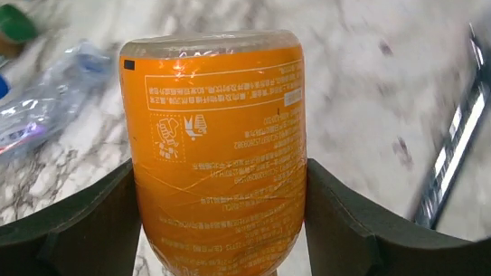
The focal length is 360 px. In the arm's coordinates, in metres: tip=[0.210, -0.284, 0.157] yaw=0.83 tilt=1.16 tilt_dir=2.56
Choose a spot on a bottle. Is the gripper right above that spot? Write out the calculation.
Bottle: pixel (215, 109)
Spot straight below the gripper: (223, 166)
Error right in the picture ~ 0.019 m (measured parallel to the ground, though from here the point appears left of the landing spot)
Error up in the picture ~ 0.008 m
Picture right, in the arm's axes = (cos(yaw), sin(yaw)) = (cos(0.83), sin(0.83)) = (0.675, 0.738)
Picture up, in the arm's axes = (-sin(yaw), cos(yaw)) = (-0.738, 0.675)
Move = error right * picture right + error up * picture up = 0.019 * (0.675, 0.738) + 0.008 * (-0.738, 0.675) = (0.007, 0.019) m
Goal = tip + move = (0.210, -0.284) + (0.007, 0.019) = (0.217, -0.265) m
Length of the move = sqrt(0.007**2 + 0.019**2) = 0.02025 m
Lined up (within 0.02 m)? 0.02025 >= 0.02, so no
